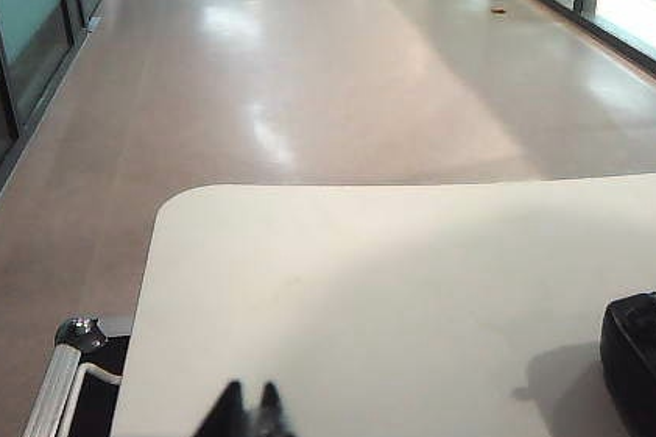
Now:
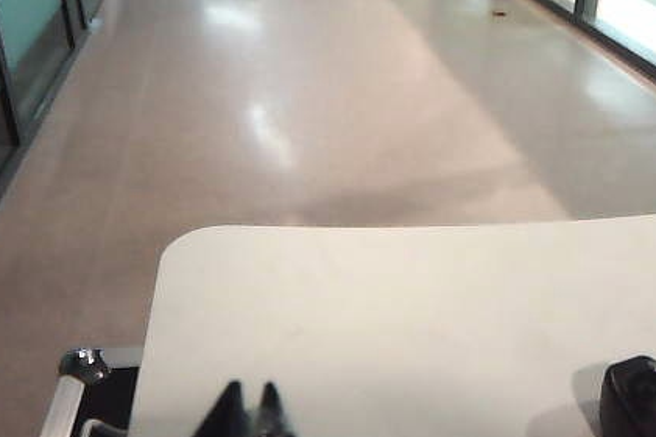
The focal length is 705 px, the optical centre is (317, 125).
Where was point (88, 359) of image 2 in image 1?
[84, 328]
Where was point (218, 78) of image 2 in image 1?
[218, 74]
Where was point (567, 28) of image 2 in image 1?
[567, 25]
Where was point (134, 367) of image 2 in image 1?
[131, 336]
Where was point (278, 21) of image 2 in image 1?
[277, 18]
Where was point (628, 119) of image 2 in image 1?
[628, 112]
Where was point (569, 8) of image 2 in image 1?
[568, 5]
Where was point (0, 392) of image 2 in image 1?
out of view
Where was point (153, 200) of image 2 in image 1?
[152, 192]
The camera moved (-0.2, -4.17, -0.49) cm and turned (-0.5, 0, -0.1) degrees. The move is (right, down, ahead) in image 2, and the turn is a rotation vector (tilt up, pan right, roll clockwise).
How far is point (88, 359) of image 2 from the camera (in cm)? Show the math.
In image 1: (84, 328)
Lens distortion: small
With the camera's turn undone = (84, 328) rotated by (0.5, 0, 0.1) degrees = (84, 321)
Parallax in y = 321 - 359 = -38 px
Pixels from centre = 321 - 125 = 196 px
Depth = (focal length * move down - pixels from centre * move ahead) / parallax = (705 * (-4.17) - 196 * (-0.49)) / (-38) = (-2939.85 - (-96.04)) / (-38) = -2843.81 / (-38) = 74.8 cm
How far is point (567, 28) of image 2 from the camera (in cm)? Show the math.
In image 1: (567, 25)
Lens distortion: small
With the camera's turn undone = (567, 25) rotated by (0.5, 0, 0.1) degrees = (567, 19)
Parallax in y = 19 - 28 = -9 px, too small to triangulate
Estimated depth ≈ 319.3 cm
